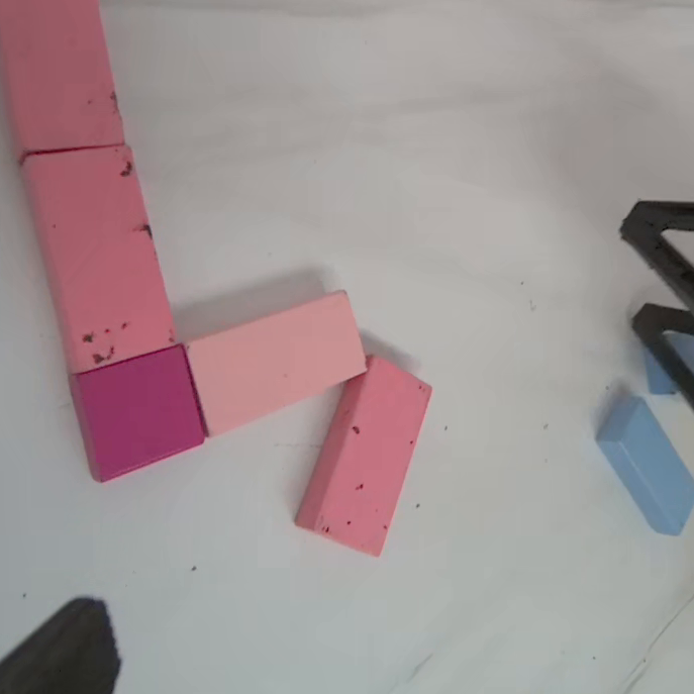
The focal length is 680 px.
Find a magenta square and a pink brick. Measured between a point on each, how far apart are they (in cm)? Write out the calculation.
Magenta square: pixel (138, 413), depth ≈ 19.9 cm
Pink brick: pixel (84, 190), depth ≈ 19.9 cm
Gap across the image ≈ 6.3 cm
Depth gap = 19.9 - 19.9 = 0.0 cm
Straight-line distance = √(gap across the image² + depth gap²) = √(6.3² + 0.0²) = 6.3 cm
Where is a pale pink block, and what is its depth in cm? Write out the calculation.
Pixel: (266, 363)
Edge pixels: (197, 390), (359, 335)
Span in the image = √((359 - 197)² + (390 - 335)²) = 171 px
Actual span ≈ 5.8 cm
Depth = focal length · actual span / span in the image = 680 · 5.8 / 171 = 23.1 cm
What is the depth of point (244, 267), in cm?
24.1
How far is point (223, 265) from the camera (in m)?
0.237
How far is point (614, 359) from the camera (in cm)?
34.6
